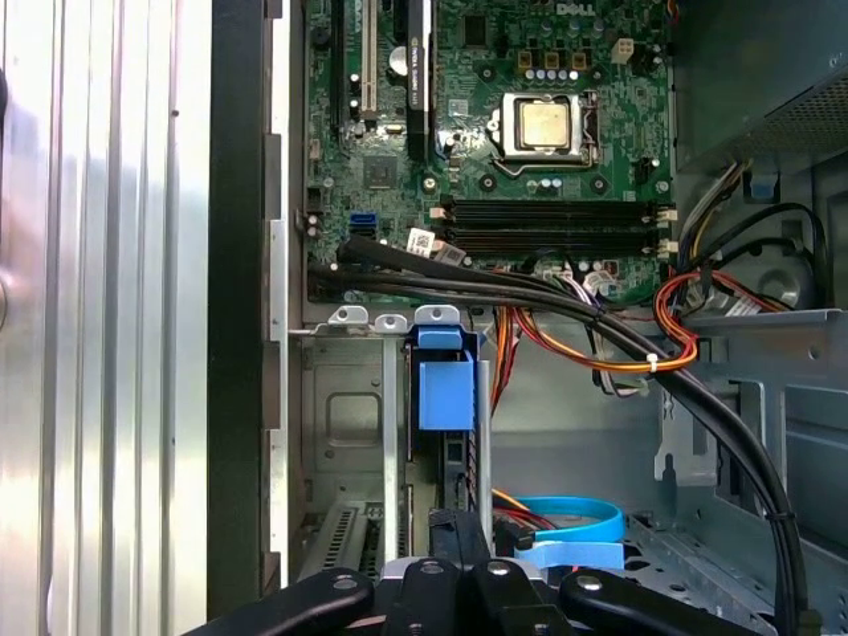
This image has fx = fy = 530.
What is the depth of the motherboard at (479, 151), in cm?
35.8
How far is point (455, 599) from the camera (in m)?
0.097
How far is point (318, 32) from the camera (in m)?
0.340
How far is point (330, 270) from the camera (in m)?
0.304
